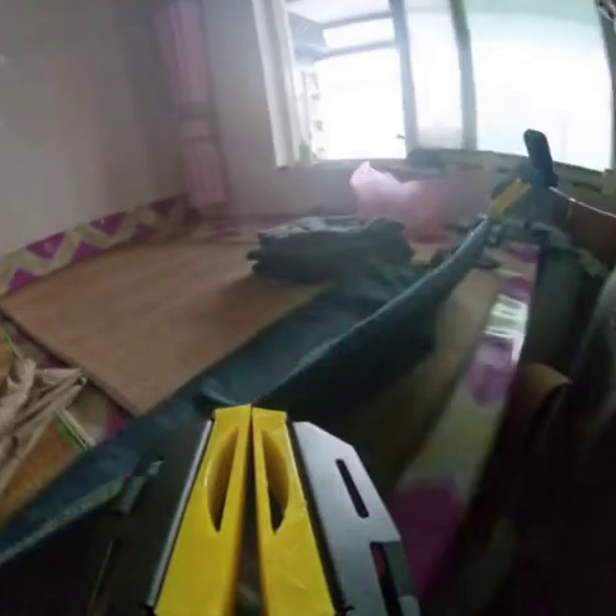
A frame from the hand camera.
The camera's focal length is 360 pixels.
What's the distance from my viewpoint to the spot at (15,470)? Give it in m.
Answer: 0.37 m
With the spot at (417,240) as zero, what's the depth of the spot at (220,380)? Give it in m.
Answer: -0.88 m
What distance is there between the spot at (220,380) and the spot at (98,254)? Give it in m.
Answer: 1.75 m
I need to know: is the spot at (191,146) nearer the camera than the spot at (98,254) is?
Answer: no
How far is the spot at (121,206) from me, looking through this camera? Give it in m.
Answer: 2.13 m
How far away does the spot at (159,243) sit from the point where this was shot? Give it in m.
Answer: 1.89 m
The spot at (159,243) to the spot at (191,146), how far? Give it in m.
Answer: 0.78 m
